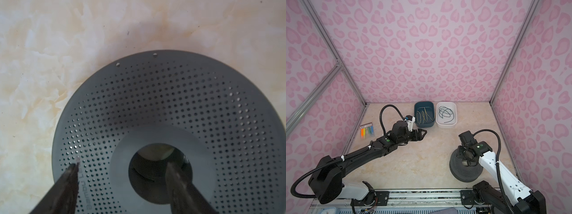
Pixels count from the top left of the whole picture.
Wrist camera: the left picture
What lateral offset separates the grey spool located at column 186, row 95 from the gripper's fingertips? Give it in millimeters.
right by 52 mm
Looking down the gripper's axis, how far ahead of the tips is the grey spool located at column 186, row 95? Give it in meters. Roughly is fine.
0.04 m
